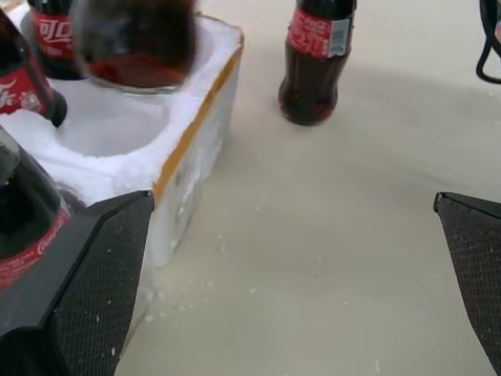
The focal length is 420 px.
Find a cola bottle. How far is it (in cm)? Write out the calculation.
Position in the image: (321, 25)
Edges: (290, 25), (350, 34)
Apparent span = √((350 − 290)² + (34 − 25)²) = 61 px
Real span ≈ 4.9 cm
Depth = focal length × real span / apparent span = 420 × 4.9 / 61 = 33.7 cm
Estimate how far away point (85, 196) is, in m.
0.203
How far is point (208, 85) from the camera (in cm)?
26.5
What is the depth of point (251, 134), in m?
0.377
